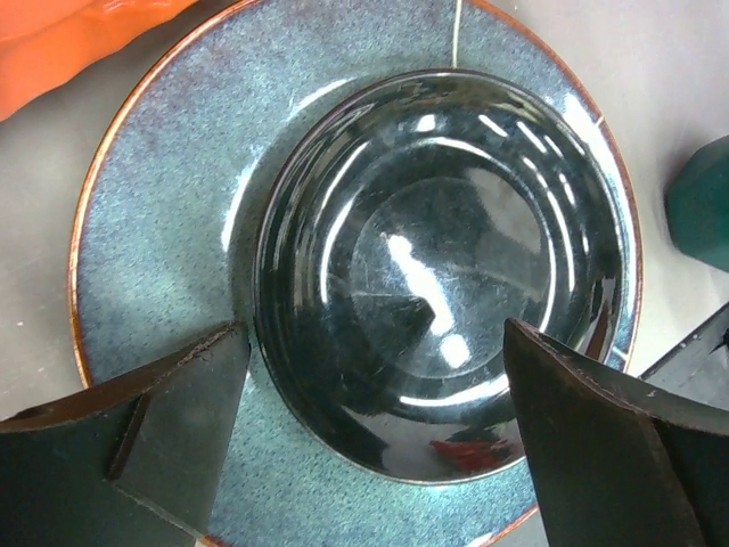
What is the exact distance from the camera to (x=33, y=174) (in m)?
0.14

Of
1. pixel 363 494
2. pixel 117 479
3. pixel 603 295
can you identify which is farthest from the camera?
pixel 603 295

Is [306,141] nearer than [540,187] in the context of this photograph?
Yes

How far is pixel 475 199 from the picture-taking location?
0.562ft

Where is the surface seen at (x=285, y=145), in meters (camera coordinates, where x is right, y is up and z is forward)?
(-0.029, 0.044, 0.153)

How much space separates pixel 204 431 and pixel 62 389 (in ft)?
0.23

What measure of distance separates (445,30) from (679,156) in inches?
6.12

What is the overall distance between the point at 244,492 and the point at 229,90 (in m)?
0.13

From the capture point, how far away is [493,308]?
17.7cm

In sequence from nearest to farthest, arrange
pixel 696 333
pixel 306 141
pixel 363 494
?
pixel 306 141 → pixel 363 494 → pixel 696 333

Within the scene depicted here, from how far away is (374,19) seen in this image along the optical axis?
15.0 centimetres

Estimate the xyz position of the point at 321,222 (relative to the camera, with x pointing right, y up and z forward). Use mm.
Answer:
(-16, 17, 151)

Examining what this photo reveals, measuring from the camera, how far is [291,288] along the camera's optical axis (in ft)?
0.49

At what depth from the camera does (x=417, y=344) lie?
0.552ft

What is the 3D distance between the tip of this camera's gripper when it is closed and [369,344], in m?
0.01

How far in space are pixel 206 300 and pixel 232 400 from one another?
3.5 centimetres

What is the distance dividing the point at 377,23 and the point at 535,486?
0.15 meters

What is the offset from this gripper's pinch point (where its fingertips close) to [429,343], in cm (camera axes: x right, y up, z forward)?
(2.2, -0.7, 2.0)

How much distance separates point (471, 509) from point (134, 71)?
20.1 cm

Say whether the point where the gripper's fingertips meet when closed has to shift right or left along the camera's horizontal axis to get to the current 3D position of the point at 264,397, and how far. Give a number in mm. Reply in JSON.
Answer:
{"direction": "left", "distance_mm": 38}

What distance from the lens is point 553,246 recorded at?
18.1 centimetres

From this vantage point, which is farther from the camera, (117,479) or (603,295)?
(603,295)

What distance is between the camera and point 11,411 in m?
0.14

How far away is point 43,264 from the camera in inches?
5.56

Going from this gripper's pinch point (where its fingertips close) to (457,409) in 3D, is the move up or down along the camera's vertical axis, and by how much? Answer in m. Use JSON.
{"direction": "down", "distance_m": 0.033}

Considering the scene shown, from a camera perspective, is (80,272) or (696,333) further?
(696,333)

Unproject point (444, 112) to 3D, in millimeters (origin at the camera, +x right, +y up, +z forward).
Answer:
(26, 57, 157)
